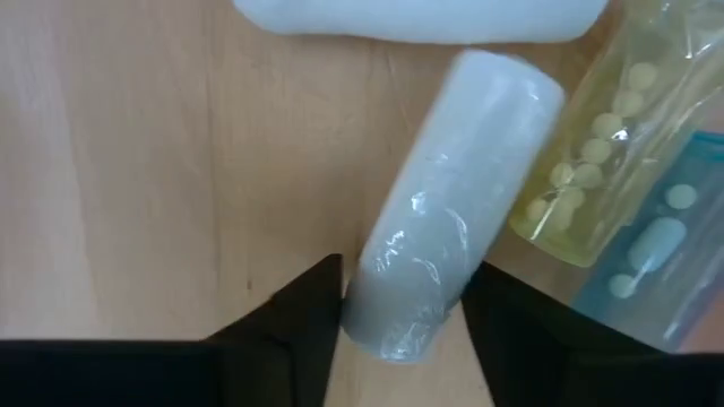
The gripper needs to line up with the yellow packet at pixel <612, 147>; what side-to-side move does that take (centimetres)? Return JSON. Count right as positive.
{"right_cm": 4.8}
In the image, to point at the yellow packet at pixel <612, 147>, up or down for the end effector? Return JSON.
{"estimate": "up"}
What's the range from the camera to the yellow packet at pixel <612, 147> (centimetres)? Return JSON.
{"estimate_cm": 8.6}
